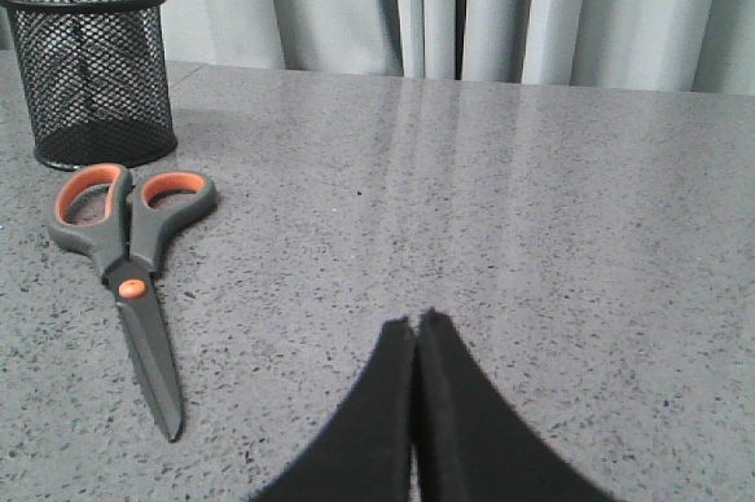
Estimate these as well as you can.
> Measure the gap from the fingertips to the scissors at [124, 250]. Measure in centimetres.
Roughly 21.1 centimetres.
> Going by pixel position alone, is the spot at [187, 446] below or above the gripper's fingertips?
Below.
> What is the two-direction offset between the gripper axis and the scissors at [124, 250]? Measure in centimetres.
Left by 12.9 centimetres, then down by 5.3 centimetres.
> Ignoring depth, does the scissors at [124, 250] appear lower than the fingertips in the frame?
No.
